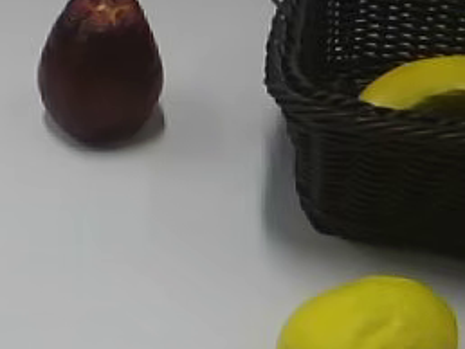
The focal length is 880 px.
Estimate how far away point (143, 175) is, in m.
0.487
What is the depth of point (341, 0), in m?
0.518
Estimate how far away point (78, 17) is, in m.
0.463
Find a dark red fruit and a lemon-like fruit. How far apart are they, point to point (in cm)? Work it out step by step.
Dark red fruit: at (101, 63), depth: about 46.6 cm
Lemon-like fruit: at (366, 348), depth: about 34.4 cm
Gap across the image: about 17.6 cm
Depth gap = 46.6 - 34.4 = 12.2 cm
Distance = sqrt(gap across the image^2 + depth gap^2) = sqrt(17.6^2 + 12.2^2) = 21.4 cm
